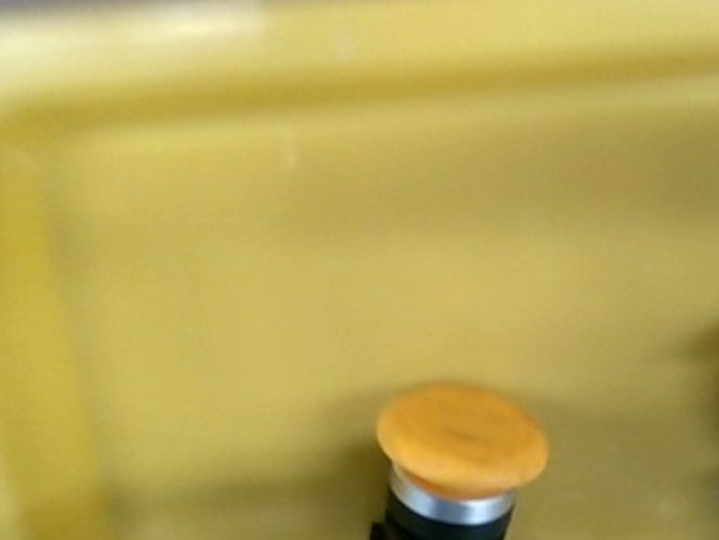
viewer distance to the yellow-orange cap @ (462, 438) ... 19.0 cm
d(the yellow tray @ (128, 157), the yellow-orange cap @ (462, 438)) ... 9.4 cm
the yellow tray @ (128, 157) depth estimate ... 19.1 cm
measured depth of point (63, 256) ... 19.7 cm
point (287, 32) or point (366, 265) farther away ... point (366, 265)
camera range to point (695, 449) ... 21.0 cm
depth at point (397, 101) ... 18.6 cm
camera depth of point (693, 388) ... 20.6 cm
